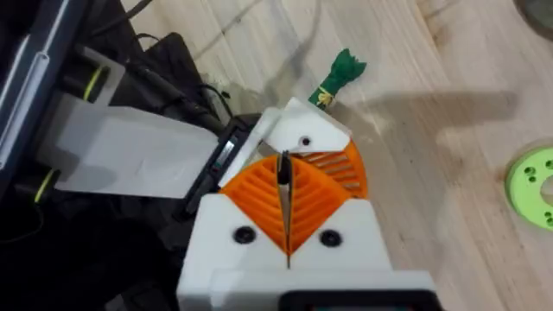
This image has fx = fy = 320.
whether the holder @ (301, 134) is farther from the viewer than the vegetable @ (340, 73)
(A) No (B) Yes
A
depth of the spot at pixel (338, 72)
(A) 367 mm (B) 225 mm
A
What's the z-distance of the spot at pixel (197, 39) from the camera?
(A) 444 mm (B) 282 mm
A
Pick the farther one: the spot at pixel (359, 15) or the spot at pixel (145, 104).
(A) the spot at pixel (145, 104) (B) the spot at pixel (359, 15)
B
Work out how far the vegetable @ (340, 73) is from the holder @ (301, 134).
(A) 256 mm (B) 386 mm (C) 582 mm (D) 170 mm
D
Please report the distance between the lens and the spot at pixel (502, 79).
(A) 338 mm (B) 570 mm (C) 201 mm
A
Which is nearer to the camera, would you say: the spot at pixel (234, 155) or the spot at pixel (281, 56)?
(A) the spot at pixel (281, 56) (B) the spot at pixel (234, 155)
B
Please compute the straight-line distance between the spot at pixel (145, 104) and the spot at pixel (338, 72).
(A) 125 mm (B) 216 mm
B
